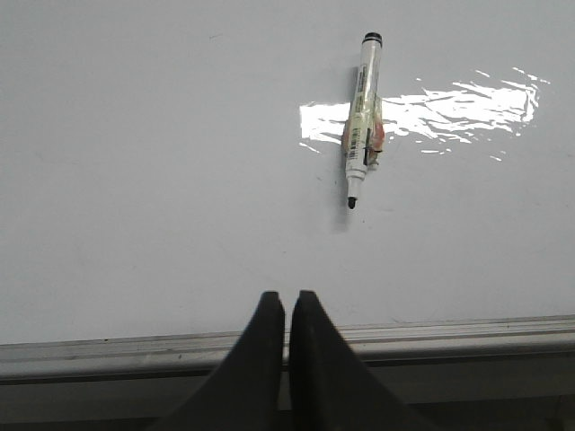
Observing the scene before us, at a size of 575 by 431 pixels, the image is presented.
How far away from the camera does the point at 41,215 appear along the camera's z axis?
1.000ft

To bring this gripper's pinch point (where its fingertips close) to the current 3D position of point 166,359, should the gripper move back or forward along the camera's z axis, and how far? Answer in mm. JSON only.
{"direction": "forward", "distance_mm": 158}

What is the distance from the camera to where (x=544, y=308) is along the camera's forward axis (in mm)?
294

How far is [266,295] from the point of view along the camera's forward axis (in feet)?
0.355

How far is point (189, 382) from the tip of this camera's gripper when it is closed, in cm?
18.7

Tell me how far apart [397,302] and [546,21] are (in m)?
0.260

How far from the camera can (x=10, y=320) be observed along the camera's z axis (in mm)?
284

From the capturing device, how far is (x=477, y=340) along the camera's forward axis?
284 millimetres

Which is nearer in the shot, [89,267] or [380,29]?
[89,267]

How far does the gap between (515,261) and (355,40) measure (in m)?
0.202

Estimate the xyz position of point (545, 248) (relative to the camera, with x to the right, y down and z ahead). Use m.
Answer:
(0.176, 0.035, 0.306)

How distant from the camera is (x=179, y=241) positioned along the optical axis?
0.992 ft

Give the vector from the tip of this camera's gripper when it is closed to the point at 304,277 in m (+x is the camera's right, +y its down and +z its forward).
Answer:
(0.011, 0.020, 0.178)

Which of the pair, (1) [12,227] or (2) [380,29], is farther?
(2) [380,29]

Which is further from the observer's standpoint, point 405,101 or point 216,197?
point 405,101

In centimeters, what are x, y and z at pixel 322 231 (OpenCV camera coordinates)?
(2.4, 2.3, 30.5)

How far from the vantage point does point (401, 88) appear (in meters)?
0.340

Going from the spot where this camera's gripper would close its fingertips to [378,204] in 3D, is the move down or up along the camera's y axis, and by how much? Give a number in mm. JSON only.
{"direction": "up", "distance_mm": 28}

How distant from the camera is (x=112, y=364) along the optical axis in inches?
10.74

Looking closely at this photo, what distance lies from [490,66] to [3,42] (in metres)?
0.378

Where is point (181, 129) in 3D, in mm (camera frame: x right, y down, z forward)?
(-78, -50, 327)

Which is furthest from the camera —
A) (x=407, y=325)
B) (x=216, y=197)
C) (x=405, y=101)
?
(x=405, y=101)

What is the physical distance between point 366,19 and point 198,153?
0.174m

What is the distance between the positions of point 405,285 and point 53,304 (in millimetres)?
229

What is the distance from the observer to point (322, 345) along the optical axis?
3.38 inches

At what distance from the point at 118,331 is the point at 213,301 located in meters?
0.062

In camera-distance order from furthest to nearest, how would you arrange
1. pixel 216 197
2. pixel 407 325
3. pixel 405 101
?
pixel 405 101, pixel 216 197, pixel 407 325
